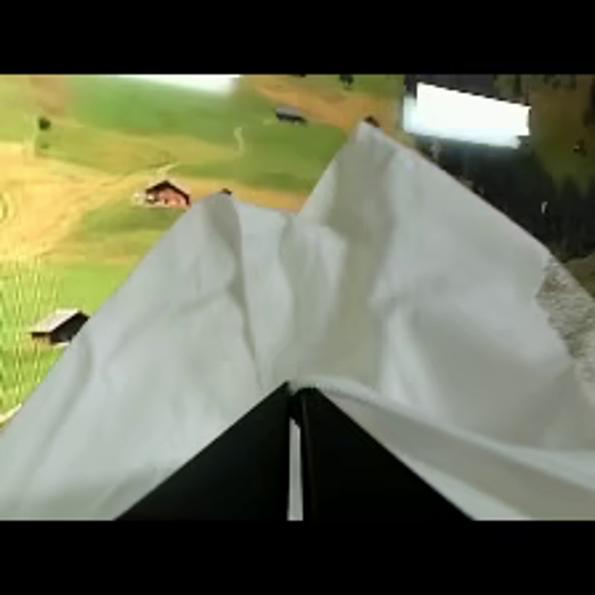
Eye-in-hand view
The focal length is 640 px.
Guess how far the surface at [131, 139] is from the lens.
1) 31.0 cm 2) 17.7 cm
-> 1
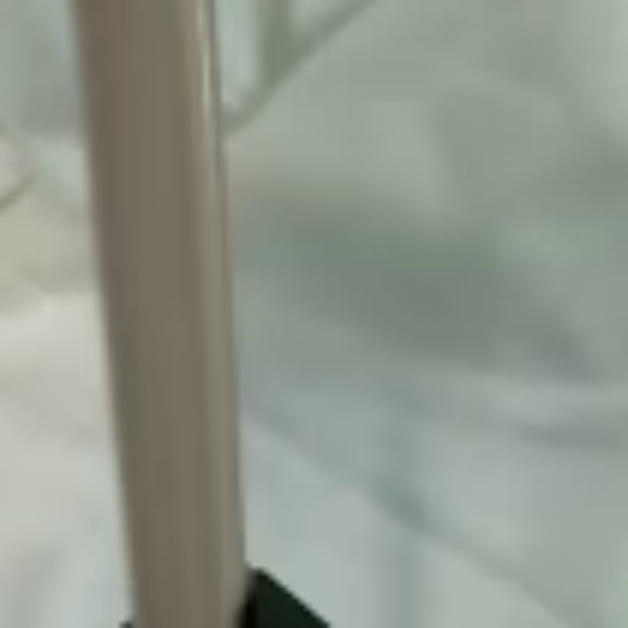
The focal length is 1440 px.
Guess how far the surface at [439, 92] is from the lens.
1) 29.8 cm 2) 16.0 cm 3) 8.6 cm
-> 1
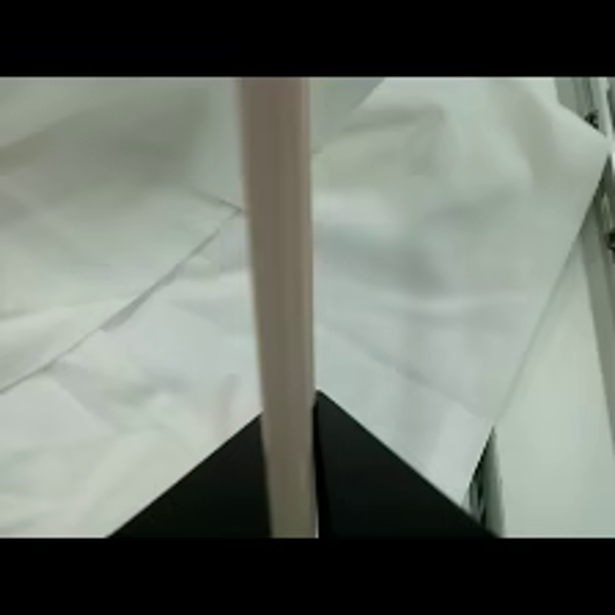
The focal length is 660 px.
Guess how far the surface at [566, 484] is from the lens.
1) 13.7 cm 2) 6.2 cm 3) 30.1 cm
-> 3
